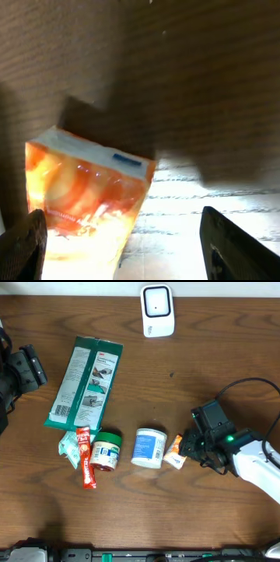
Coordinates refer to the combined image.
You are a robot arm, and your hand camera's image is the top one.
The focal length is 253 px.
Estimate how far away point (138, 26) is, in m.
0.10
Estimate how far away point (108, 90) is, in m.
0.11
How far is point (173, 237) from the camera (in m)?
0.12
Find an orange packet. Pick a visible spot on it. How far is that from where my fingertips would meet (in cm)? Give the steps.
Where the fingertips would meet: pixel (118, 231), depth: about 9.5 cm
Orange packet: pixel (86, 190), depth: about 9.4 cm
Ahead = object depth - fingertip depth = 9.4 - 9.5 = -0.1 cm
Right of the fingertips: about -1.2 cm
Down from the fingertips: about -1.6 cm
Total distance = sqrt(ahead^2 + right^2 + down^2) = sqrt((-0.1)^2 + (-1.2)^2 + (-1.6)^2) = 2.0 cm
